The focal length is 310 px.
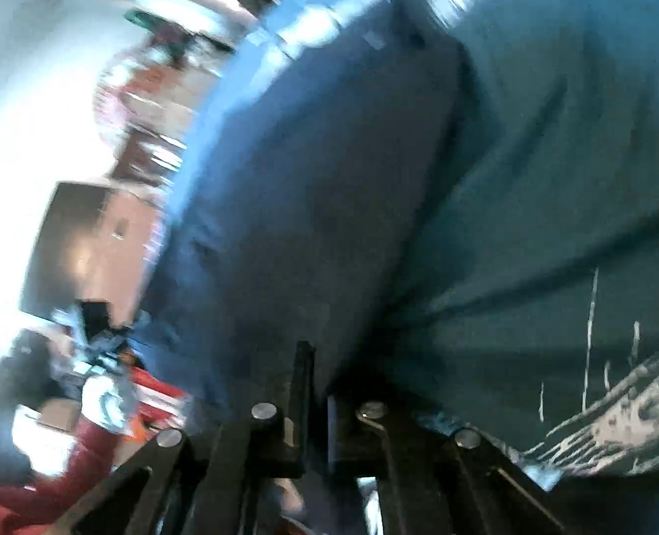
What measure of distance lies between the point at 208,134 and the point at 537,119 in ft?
2.62

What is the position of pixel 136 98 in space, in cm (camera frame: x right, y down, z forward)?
(-123.2, -111.7, 144.6)

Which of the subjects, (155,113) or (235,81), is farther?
(155,113)

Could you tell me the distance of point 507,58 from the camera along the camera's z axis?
5.69 inches

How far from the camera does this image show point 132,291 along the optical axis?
51.18 inches

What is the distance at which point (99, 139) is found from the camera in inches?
61.19

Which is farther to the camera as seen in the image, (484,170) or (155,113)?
(155,113)

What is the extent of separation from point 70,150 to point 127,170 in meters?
0.53

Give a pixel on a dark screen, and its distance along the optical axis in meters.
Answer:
[75,251], 1.333 meters

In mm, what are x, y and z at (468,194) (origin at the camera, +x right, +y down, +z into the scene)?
(78, -41, 153)

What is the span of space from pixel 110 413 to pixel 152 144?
6.215ft

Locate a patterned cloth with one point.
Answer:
(634, 409)

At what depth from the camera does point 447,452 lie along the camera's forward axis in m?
0.07

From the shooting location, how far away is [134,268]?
1.32 m

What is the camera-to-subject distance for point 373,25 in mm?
239

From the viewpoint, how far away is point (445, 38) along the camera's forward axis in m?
0.17

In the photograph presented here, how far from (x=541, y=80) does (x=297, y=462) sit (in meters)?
0.23

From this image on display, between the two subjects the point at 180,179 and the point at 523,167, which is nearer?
the point at 523,167

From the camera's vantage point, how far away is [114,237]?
4.202 feet
